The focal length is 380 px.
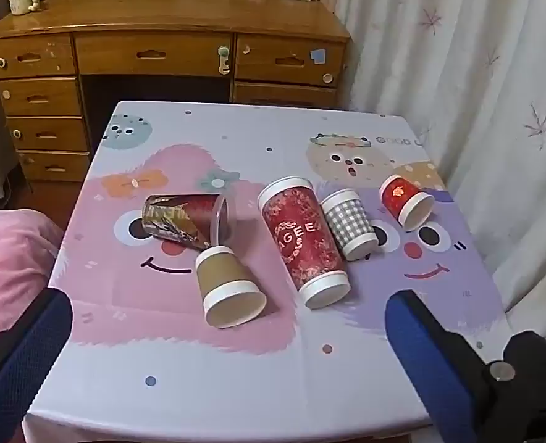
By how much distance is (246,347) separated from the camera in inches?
18.64

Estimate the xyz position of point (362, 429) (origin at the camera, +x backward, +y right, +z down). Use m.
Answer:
(-0.420, 0.118, 0.263)

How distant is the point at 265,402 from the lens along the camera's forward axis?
0.427 m

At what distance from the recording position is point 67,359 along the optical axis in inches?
16.28

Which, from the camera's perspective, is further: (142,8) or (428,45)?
(142,8)

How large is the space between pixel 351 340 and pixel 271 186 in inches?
9.96

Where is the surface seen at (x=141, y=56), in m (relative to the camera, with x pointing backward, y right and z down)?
(-1.079, -0.414, -0.524)

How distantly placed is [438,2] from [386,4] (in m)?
0.204

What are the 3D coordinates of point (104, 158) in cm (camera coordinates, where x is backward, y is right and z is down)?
(-67.2, -32.2, -11.7)

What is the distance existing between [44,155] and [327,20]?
1.221 metres

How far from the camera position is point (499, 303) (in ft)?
1.854

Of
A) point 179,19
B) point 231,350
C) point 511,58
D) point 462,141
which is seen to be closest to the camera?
point 231,350

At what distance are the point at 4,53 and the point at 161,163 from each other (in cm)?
88.3

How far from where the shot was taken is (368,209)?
68.1 centimetres

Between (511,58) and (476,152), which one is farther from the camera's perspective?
(476,152)

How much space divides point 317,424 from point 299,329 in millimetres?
136

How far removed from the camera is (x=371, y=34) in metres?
0.995

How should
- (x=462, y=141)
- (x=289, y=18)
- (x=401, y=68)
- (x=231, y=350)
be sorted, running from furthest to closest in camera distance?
(x=289, y=18), (x=401, y=68), (x=462, y=141), (x=231, y=350)

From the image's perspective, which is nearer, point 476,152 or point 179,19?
point 476,152

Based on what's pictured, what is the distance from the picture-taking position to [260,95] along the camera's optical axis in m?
1.230

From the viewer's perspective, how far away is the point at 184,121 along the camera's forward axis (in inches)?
31.01

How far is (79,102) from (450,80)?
45.78 inches

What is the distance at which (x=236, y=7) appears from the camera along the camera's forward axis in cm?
119.6
